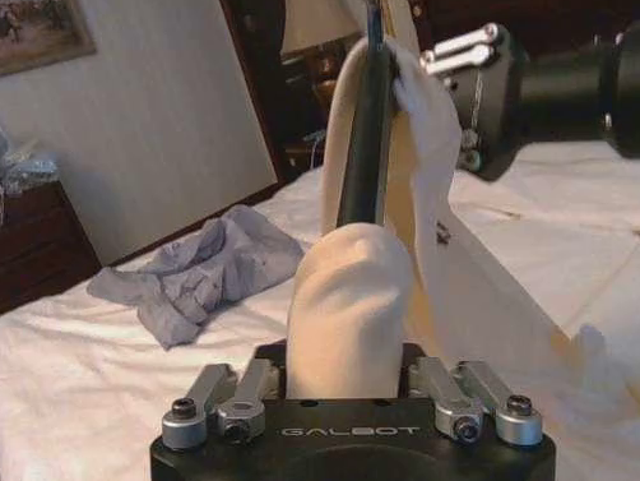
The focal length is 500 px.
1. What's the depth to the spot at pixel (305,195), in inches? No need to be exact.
~70 in
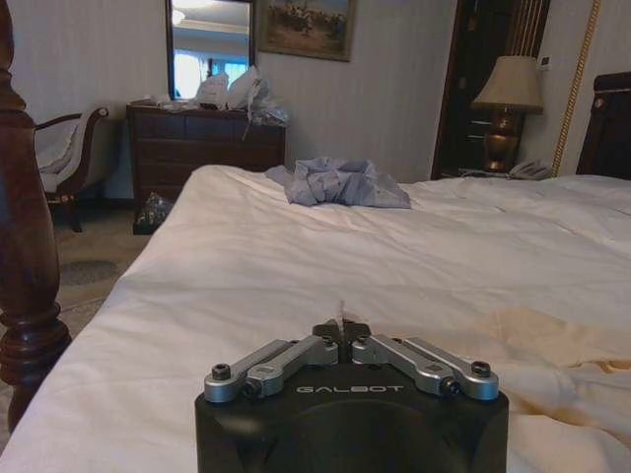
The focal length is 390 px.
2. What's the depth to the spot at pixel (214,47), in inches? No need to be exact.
~126 in
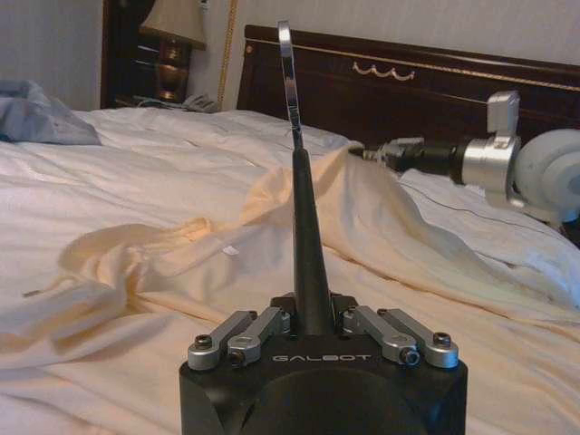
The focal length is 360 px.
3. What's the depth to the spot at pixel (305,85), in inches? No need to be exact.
~85 in
